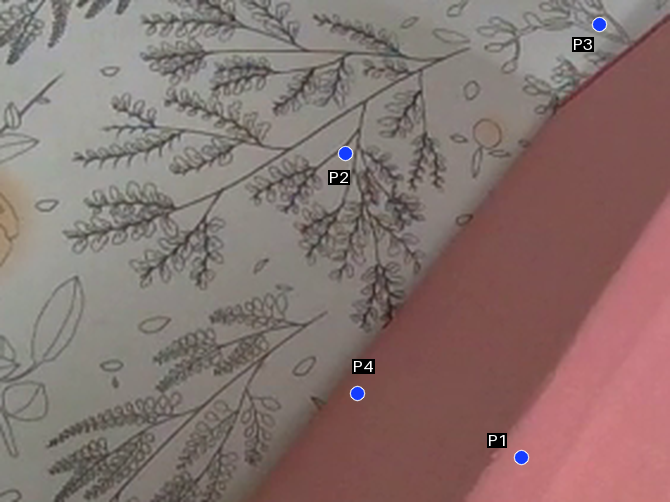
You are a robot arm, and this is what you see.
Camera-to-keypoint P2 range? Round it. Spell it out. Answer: Twenty-five centimetres.
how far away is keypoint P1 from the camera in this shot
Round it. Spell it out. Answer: Ten centimetres.
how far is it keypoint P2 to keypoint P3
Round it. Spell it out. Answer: Ten centimetres.
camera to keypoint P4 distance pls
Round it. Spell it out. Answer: Twenty-one centimetres.
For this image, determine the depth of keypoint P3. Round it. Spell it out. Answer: Twenty-nine centimetres.
